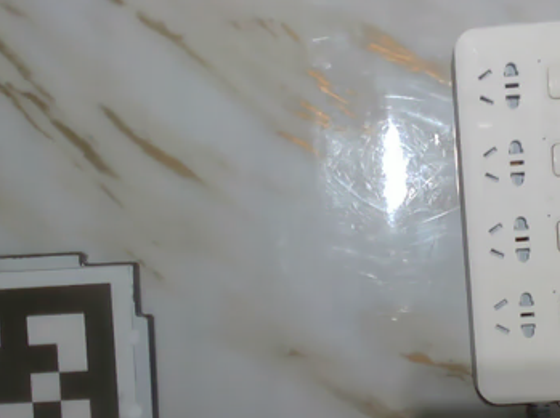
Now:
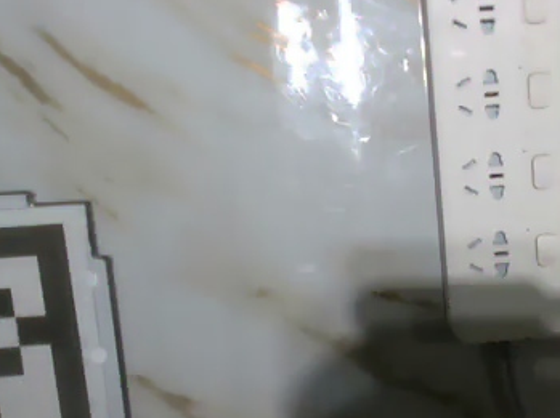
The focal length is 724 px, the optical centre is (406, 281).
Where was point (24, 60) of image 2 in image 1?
[88, 134]
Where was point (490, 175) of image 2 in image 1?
[516, 238]
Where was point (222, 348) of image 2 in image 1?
[253, 407]
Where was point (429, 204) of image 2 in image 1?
[458, 268]
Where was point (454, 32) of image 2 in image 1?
[481, 107]
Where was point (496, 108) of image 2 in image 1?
[521, 175]
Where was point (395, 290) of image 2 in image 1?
[424, 353]
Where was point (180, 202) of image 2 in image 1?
[221, 264]
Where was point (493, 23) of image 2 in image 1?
[518, 98]
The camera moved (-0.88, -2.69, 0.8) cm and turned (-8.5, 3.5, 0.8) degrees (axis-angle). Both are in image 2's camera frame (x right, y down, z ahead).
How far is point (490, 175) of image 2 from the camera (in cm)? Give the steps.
Same point in image 1: (516, 238)
Lens distortion: small
Corrected for the turn = (516, 238) rotated by (8.5, -3.5, -0.8) degrees = (471, 128)
Parallax in y = 128 - 175 = -47 px
Pixels from centre = 128 - 281 = -153 px
Depth = (focal length * move down - pixels from centre * move ahead) / parallax = (724 * (-2.69) - (-153) * 0.8) / (-47) = (-1947.56 - (-122.4)) / (-47) = -1825.16 / (-47) = 38.8 cm
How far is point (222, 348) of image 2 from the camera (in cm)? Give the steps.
Same point in image 1: (253, 407)
Lens distortion: small
Corrected for the turn = (253, 407) rotated by (8.5, -3.5, -0.8) degrees = (210, 302)
Parallax in y = 302 - 348 = -46 px
Pixels from centre = 302 - 281 = 21 px
Depth = (focal length * move down - pixels from centre * move ahead) / parallax = (724 * (-2.69) - 21 * 0.8) / (-46) = (-1947.56 - 16.8) / (-46) = -1964.36 / (-46) = 42.7 cm
